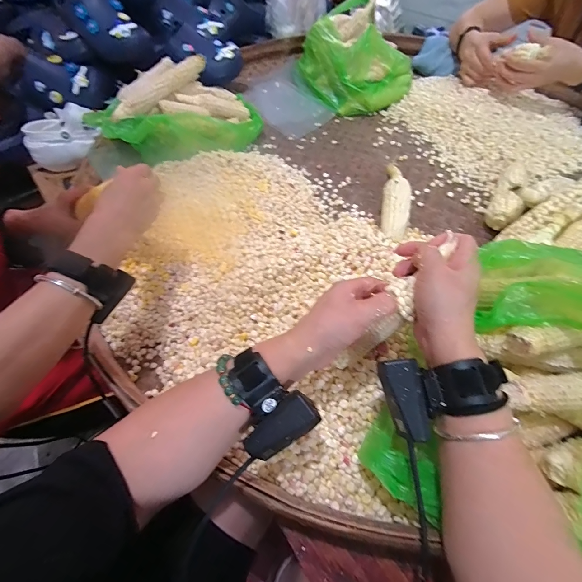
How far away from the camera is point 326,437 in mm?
347

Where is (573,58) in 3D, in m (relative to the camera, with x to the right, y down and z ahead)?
(0.571, -0.471, 0.624)

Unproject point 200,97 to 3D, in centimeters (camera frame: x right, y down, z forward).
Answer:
(-20.3, -43.3, 69.0)

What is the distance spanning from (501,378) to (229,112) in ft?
2.486

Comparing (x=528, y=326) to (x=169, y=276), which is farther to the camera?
(x=169, y=276)

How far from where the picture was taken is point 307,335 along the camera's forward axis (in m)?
0.290

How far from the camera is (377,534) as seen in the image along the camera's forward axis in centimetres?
27.6

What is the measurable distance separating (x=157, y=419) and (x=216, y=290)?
228 mm

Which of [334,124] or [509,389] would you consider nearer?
[509,389]

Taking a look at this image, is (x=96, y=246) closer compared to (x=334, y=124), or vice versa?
(x=96, y=246)

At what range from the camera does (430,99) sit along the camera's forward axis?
2.536 feet

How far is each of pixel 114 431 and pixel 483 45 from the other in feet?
3.230

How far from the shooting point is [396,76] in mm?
795

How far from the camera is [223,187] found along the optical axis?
24.41 inches

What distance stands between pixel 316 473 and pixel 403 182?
0.484 meters

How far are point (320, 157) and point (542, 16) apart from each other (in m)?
0.797

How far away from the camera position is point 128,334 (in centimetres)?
46.2

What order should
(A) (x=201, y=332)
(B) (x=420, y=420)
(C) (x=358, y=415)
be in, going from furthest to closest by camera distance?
(A) (x=201, y=332)
(C) (x=358, y=415)
(B) (x=420, y=420)

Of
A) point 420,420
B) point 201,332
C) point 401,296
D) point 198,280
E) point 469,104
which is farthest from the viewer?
point 469,104

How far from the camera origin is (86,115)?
713mm

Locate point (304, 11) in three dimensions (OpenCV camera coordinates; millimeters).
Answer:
(40, -840, 929)

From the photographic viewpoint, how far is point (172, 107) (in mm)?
658

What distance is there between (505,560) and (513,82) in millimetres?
895
